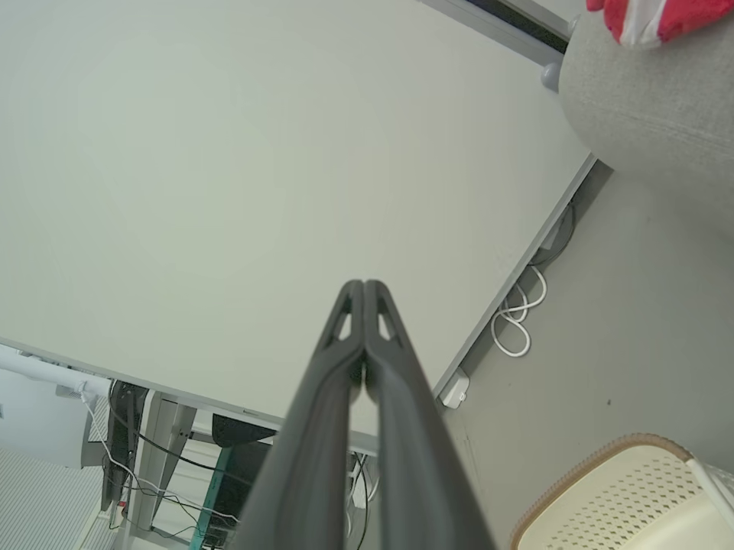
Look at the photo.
[request] For this image, is the camera closer to the surface at (566, 40) or not, when compared with the surface at (158, 318)?
[reply] Yes
[request] What distance separates the surface at (300, 208) from the camera?
[reply] I'd estimate 28.5 inches.
[request] Which has the larger distance to the camera, the surface at (659, 314) or the surface at (409, 308)?
[reply] The surface at (409, 308).
[request] If you measured from the camera, would the surface at (198, 305) or the surface at (412, 138) be closer?
[reply] The surface at (412, 138) is nearer the lens.
[request] Please give distance of the surface at (659, 314) from the surface at (566, 40).
[reply] They're about 18.3 inches apart.
